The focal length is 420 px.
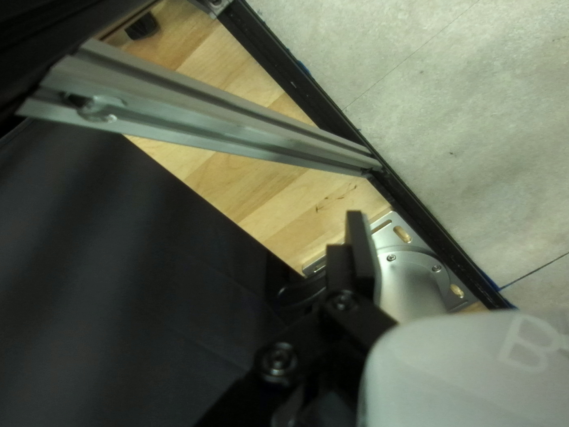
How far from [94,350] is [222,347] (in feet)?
0.531

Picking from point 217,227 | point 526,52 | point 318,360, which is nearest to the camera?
point 318,360

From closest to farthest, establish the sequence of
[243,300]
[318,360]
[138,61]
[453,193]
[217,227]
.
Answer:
[318,360] → [138,61] → [453,193] → [217,227] → [243,300]

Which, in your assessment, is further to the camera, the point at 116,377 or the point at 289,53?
the point at 116,377

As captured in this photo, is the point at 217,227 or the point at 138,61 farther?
the point at 217,227

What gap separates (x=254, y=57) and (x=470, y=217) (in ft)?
0.899

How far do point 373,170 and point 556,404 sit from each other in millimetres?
322

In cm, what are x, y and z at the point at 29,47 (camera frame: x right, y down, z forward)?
(-6.7, -4.4, 11.5)

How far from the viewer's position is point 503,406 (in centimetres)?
6.3

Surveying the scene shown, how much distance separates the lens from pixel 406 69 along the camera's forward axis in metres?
0.342

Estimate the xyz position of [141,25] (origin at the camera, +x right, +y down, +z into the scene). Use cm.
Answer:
(-10.8, -14.2, 32.5)

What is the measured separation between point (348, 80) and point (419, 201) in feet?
0.488

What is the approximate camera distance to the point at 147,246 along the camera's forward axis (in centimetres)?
46.2

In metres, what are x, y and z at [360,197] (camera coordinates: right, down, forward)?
(0.077, -0.016, 0.422)

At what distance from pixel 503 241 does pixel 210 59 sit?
0.357 metres

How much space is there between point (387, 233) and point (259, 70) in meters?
0.214

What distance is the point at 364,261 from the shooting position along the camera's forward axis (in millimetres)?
116

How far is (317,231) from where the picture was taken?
0.449 meters

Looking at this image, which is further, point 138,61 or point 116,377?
point 116,377

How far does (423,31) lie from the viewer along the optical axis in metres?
0.324

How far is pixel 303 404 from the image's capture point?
0.100m

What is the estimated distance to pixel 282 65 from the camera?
327 millimetres

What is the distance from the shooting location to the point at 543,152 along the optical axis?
387 millimetres
